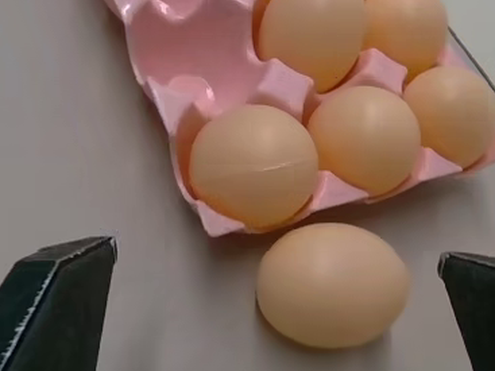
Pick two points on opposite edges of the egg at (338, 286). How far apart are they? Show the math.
True span ~ 4.7 cm
Opposite edges: (256, 286), (409, 286)
Span in pixels = 409 - 256 = 153 px
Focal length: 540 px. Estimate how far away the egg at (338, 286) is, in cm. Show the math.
Distance from the camera = focal length * true span / span in pixels = 540 * 4.7 / 153 = 16.6 cm
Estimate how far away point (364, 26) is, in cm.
20.2
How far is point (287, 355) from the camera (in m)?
0.164
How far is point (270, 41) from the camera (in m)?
0.194
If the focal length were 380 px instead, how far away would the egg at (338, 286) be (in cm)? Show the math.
Distance from the camera = focal length * true span / span in pixels = 380 * 4.7 / 153 = 11.7 cm
